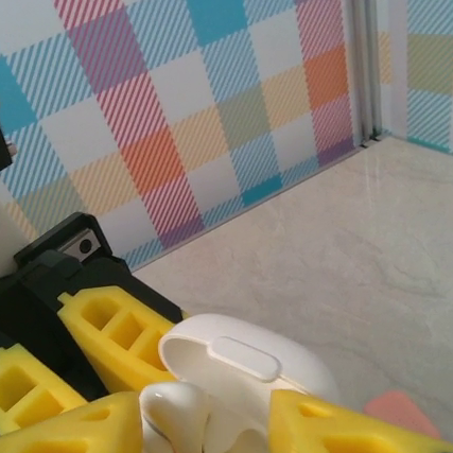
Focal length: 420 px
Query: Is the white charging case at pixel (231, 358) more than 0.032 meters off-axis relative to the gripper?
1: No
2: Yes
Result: 1
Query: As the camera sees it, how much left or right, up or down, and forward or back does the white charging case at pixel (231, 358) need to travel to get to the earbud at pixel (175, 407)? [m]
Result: 0.012 meters to the left, then 0.010 meters down, then 0.003 meters back
